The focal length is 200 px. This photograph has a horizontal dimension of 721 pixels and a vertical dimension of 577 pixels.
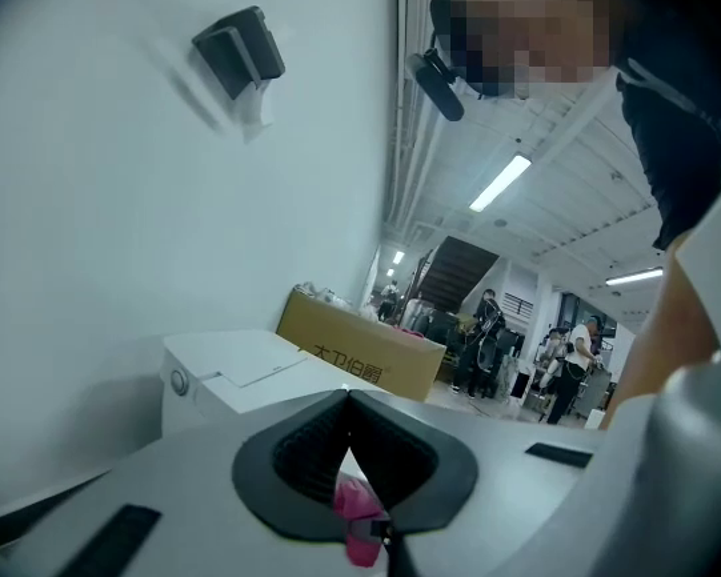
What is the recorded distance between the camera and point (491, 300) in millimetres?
2598

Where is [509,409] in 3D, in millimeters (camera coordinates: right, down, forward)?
(2265, 1802, 2389)

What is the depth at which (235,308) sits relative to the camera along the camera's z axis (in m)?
0.577

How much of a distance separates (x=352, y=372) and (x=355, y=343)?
13.3 centimetres

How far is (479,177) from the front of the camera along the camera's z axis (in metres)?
2.247

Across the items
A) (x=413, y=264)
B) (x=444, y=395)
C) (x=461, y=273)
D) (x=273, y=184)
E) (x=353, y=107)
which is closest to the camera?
(x=273, y=184)

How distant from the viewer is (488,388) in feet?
9.384

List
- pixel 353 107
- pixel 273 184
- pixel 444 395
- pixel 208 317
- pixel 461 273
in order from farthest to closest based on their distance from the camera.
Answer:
1. pixel 461 273
2. pixel 444 395
3. pixel 353 107
4. pixel 273 184
5. pixel 208 317

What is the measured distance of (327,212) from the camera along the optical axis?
41.03 inches

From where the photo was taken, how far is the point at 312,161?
70.6 cm

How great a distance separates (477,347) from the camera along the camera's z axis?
2554mm

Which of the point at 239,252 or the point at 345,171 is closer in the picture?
the point at 239,252

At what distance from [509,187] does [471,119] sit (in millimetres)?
977

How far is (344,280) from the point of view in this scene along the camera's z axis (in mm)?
2121

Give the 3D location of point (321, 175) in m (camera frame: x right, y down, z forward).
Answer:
(-0.168, -0.508, 0.822)

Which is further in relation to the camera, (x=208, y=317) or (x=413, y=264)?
(x=413, y=264)

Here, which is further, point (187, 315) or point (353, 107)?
point (353, 107)

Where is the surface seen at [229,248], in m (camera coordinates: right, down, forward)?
(-0.350, -0.110, 0.477)

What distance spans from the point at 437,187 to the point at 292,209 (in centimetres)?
273.4

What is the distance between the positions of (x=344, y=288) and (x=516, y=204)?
8.722ft

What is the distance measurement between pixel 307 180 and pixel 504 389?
376.8 centimetres

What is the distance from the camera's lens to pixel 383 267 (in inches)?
210.74

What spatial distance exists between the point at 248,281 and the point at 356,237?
152.0 centimetres
